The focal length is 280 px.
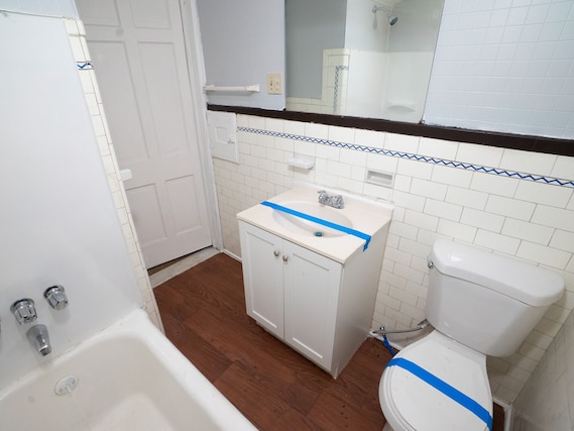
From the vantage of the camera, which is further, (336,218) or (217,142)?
(217,142)

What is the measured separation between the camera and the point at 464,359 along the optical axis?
3.77 feet

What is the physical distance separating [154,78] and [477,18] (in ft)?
5.90

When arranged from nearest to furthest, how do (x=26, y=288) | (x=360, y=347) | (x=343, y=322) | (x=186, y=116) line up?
1. (x=26, y=288)
2. (x=343, y=322)
3. (x=360, y=347)
4. (x=186, y=116)

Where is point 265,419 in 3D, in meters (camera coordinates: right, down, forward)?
(-0.10, 0.97, 1.34)

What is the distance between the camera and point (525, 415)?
1.16 meters

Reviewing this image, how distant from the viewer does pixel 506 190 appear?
1083 millimetres

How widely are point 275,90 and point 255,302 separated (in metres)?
1.26

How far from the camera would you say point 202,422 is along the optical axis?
38.2 inches

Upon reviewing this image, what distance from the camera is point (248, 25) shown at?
5.35ft

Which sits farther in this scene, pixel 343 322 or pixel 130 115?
pixel 130 115

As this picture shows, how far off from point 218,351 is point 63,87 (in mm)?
1486

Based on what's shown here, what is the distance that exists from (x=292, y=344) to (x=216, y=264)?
3.59 ft

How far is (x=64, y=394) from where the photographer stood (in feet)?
3.71

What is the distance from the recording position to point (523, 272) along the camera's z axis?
3.46ft

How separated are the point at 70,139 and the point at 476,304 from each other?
1.64 m

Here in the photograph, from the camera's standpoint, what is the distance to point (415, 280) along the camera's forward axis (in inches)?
57.5

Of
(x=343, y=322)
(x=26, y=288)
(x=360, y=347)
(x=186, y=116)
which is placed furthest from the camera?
(x=186, y=116)

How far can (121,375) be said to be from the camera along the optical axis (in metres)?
1.25

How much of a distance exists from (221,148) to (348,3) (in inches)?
48.3

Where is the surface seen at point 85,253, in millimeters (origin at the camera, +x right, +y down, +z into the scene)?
(-821, 156, 1129)

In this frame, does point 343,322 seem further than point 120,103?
No

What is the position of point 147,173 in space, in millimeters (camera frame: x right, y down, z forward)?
(-1018, -309, 2033)
